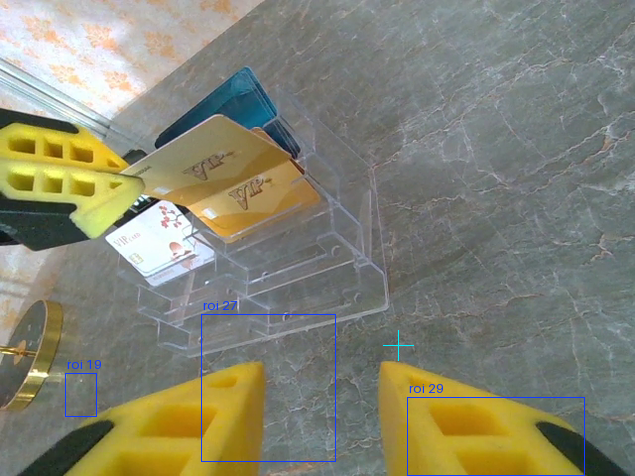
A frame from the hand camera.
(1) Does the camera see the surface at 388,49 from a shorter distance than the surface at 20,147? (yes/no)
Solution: No.
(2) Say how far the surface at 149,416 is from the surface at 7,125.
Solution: 7.0in.
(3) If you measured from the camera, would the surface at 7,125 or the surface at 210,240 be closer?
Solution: The surface at 7,125.
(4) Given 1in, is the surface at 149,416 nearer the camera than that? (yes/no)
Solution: No.
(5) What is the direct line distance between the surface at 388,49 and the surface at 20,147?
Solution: 10.3in.
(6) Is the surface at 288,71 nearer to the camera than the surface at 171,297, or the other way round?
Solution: The surface at 171,297.
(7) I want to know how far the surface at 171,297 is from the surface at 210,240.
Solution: 4.0in.
